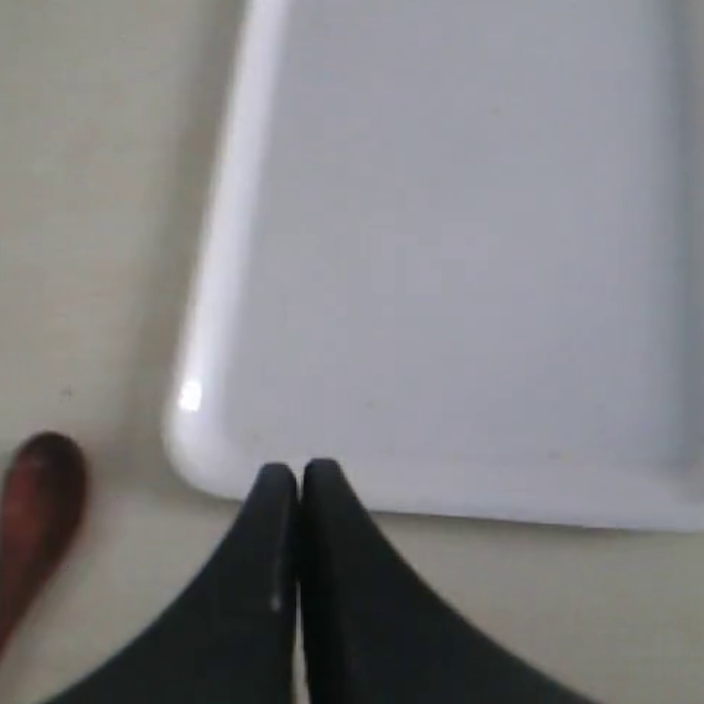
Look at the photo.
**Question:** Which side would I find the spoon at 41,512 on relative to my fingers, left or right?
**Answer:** left

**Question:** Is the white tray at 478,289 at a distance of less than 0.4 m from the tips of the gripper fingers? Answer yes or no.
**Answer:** yes

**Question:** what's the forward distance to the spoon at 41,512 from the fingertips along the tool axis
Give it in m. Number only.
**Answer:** 0.127

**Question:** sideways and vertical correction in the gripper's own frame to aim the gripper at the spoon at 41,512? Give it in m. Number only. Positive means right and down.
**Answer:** [-0.092, 0.088]

